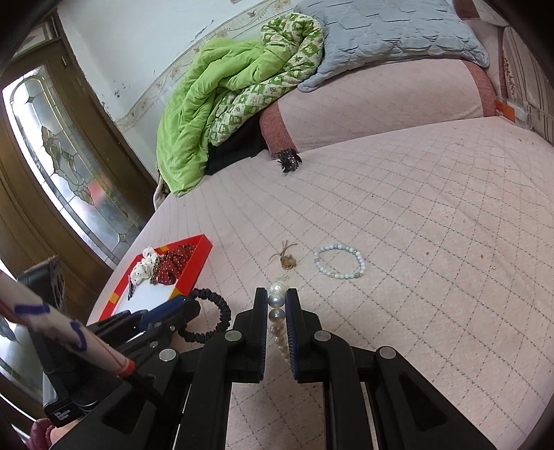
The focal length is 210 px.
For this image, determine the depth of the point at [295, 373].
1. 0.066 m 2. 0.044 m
1
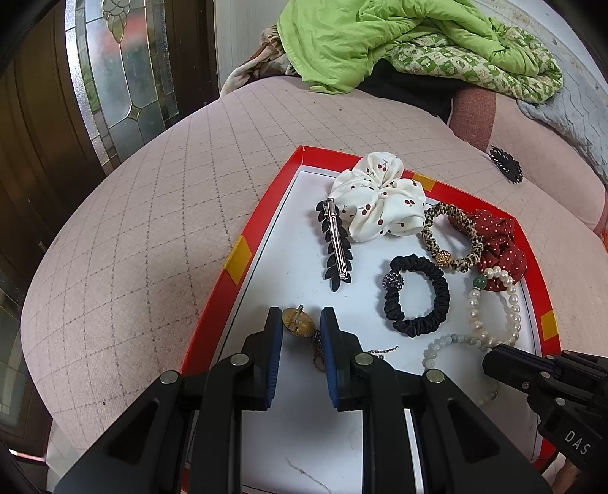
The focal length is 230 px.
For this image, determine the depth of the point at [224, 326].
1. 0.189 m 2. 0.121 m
2
